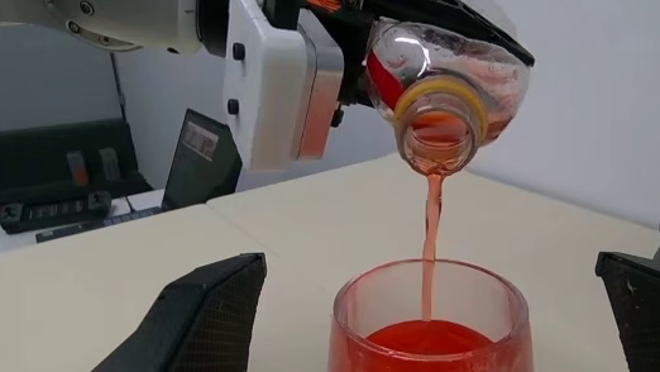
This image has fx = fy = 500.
Question: How far should the jaws open to grab the bottle?
Answer: 2.3in

Question: Camera-to-bottle range?
Answer: 6.9in

